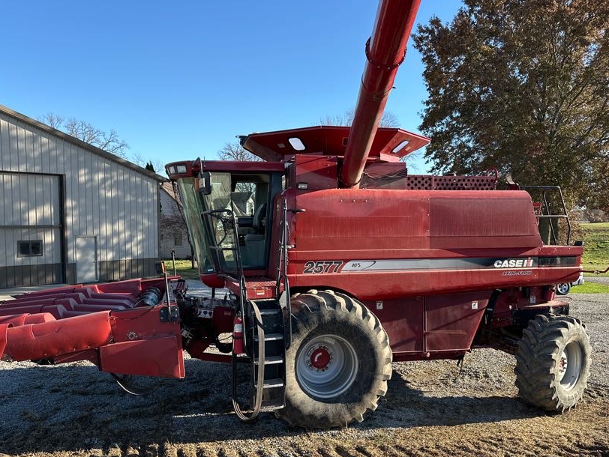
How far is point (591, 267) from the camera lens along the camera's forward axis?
79.4 feet

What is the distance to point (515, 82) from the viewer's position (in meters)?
15.8

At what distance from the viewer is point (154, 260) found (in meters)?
20.9

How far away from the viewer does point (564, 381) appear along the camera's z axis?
569 cm

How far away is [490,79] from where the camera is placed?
1569cm

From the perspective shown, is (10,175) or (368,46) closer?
(368,46)

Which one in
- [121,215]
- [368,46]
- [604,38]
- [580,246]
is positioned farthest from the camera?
[121,215]

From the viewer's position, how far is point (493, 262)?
5472mm

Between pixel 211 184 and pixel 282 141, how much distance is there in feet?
3.75

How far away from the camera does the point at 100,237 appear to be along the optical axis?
1910cm

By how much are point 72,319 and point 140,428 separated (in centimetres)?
132

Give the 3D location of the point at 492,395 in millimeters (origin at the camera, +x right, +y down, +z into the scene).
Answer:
(2292, 2045, 6002)

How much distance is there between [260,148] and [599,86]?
45.7 ft

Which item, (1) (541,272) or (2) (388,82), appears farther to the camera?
(1) (541,272)

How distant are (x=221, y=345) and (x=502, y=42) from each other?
14.9 metres

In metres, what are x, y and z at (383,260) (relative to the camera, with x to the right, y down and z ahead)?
(0.83, 0.33, 5.20)

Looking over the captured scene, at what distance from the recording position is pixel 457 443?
4630 millimetres

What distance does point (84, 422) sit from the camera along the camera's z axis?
16.9 ft

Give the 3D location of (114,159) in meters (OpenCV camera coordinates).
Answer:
(-7.18, -2.61, 19.24)

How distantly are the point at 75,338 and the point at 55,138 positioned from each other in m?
15.5

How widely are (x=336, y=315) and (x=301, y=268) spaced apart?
62 cm

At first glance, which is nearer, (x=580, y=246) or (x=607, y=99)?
(x=580, y=246)

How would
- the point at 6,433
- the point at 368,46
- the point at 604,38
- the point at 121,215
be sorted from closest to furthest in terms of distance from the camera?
the point at 368,46
the point at 6,433
the point at 604,38
the point at 121,215
